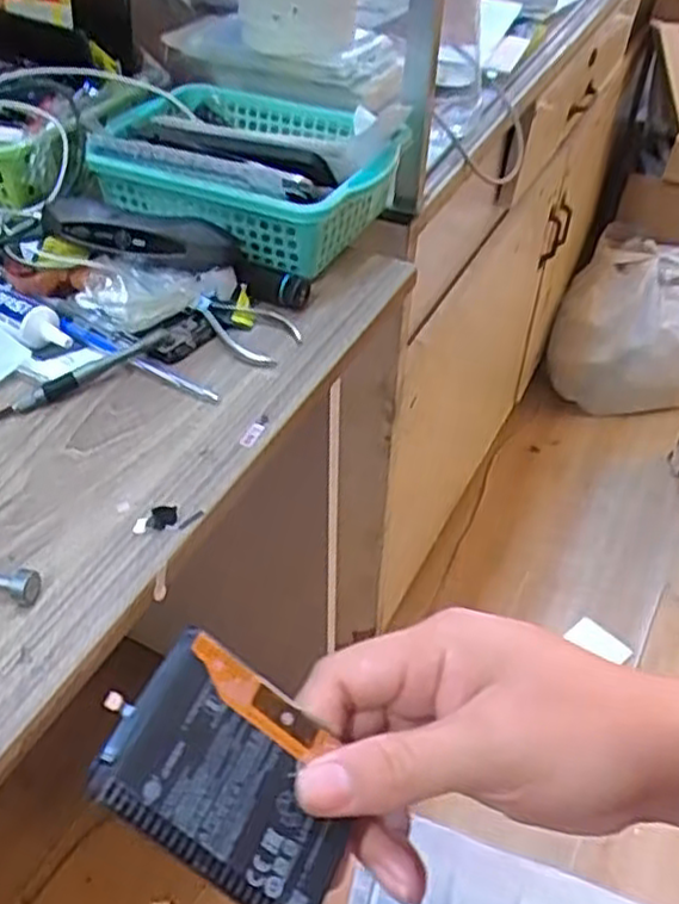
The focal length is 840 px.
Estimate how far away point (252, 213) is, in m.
0.634
